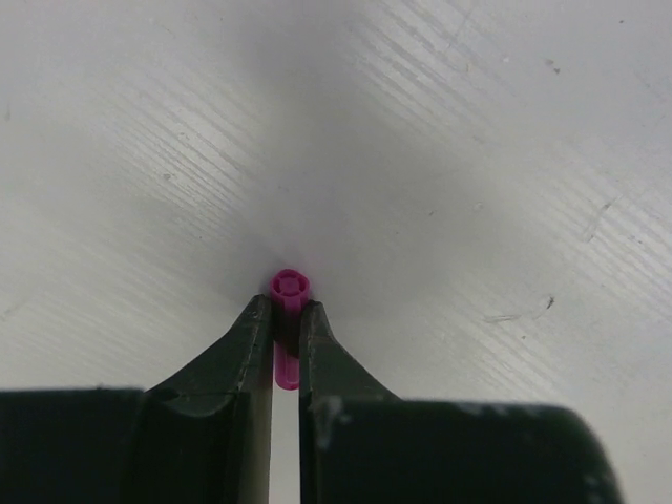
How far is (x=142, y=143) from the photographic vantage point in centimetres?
12.5

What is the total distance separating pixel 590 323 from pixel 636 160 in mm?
56

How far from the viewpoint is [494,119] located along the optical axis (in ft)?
0.41

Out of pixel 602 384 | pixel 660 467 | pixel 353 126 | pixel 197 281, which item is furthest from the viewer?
pixel 660 467

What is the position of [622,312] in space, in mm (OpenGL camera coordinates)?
(95, -20, -157)

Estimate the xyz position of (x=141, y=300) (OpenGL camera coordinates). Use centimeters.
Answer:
(-6.6, -1.6, -14.9)

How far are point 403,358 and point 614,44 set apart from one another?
11.1 cm

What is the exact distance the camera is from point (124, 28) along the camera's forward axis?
112 mm

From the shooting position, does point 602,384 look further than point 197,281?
Yes

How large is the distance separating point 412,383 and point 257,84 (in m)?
0.12

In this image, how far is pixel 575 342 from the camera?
6.39 inches

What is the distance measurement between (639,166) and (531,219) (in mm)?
32

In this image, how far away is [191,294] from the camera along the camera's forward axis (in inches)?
5.85

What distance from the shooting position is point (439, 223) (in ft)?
0.46

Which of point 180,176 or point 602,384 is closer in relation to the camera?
point 180,176

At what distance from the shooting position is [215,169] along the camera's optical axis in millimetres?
130

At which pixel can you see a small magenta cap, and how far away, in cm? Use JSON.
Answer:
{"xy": [289, 286], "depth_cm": 14.3}

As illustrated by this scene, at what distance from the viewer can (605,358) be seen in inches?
6.52
